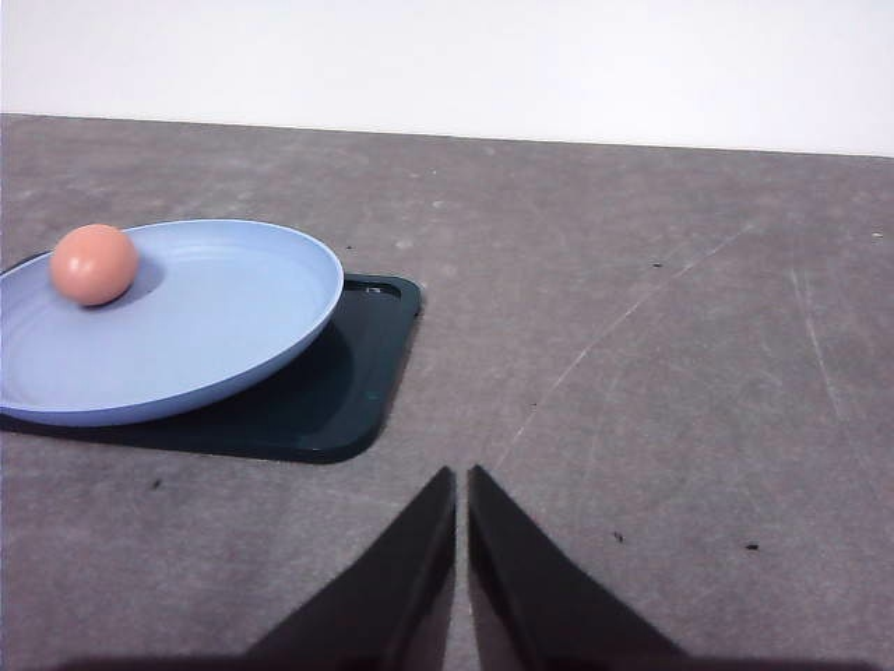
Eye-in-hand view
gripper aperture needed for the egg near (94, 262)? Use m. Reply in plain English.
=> The egg near (94, 262) has a width of 0.049m.
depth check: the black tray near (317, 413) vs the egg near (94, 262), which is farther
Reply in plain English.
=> Depth comparison of the black tray near (317, 413) and the egg near (94, 262): the farther is the egg.
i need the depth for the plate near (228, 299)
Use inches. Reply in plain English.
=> Seen from the camera, the plate near (228, 299) lies at a depth of 15.1in.
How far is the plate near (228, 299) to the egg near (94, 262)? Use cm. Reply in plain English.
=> In the real scene, the plate near (228, 299) and the egg near (94, 262) are separated by 7.4cm, point to point.
